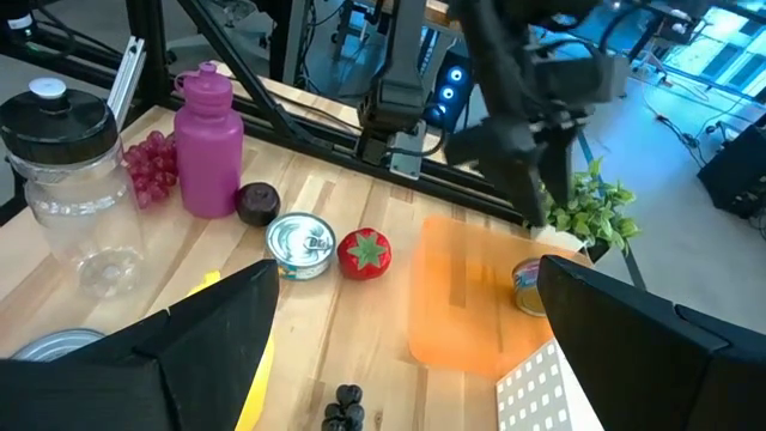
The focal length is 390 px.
Question: Which border of the frame, left or right, lies nearest the bottle at (208, 125)?
Answer: Left.

Question: To slide the bottle at (208, 125) away from the centre of the photo, which side of it should I push, right or left?
Answer: Right.

Question: After turning the picture upside down, would the bottle at (208, 125) end up nearer the top edge than the food can at (299, 234)?
Answer: No.

Question: To keep clear of the food can at (299, 234), should the operator jog the gripper to the left or right, as seen in the camera image?
Answer: Right.

